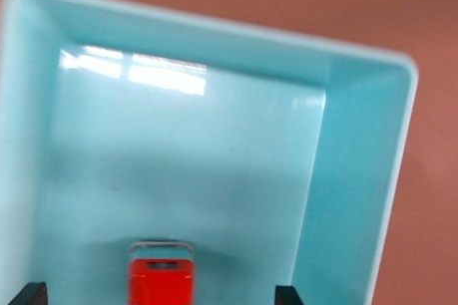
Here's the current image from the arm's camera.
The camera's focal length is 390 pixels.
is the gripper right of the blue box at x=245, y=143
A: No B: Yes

A

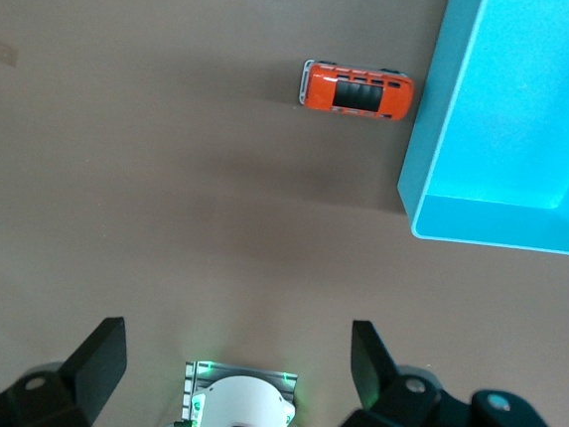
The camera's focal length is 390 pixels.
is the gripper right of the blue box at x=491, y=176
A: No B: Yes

A

